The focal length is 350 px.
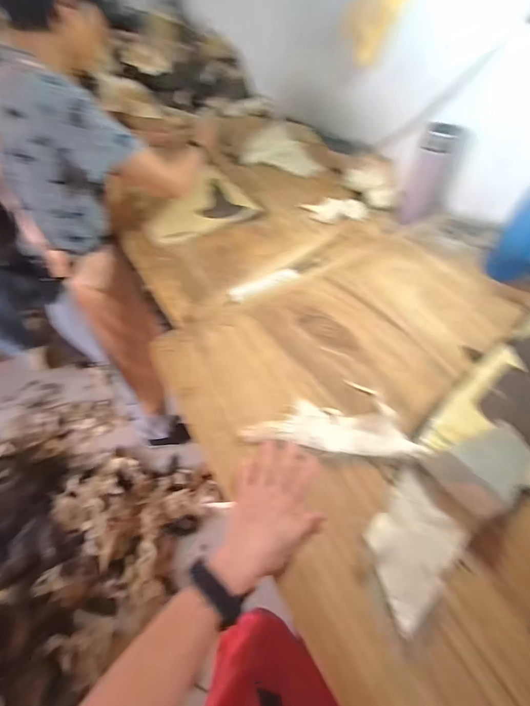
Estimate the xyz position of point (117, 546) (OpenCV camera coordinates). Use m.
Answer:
(-0.543, 0.712, 1.298)

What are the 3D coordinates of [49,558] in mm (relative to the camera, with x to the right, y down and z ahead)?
(-771, 736, 1265)

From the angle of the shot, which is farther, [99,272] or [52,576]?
[52,576]

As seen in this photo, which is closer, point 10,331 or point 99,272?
point 99,272

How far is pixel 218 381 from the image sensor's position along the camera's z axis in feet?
1.932

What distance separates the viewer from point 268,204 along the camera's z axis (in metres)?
0.947

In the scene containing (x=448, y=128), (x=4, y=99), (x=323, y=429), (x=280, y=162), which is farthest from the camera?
(x=280, y=162)

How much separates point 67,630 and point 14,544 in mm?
362

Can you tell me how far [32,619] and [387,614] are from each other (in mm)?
1257

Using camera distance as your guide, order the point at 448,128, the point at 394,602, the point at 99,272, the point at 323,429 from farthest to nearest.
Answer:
the point at 99,272, the point at 448,128, the point at 323,429, the point at 394,602

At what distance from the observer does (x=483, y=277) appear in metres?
0.745

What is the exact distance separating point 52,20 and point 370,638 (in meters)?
1.114

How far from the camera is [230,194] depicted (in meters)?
0.966

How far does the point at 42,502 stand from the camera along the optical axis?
138.3 centimetres

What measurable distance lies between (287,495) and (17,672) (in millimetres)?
1185

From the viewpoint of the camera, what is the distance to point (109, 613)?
123.7 cm

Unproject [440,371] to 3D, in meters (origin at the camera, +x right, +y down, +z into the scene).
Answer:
(0.301, 0.032, 0.609)

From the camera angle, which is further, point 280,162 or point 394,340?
point 280,162

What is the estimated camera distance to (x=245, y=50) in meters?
1.419

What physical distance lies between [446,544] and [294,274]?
531 mm

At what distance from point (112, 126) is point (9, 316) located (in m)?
1.289

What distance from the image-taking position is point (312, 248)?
828 millimetres

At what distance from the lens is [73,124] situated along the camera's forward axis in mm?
676
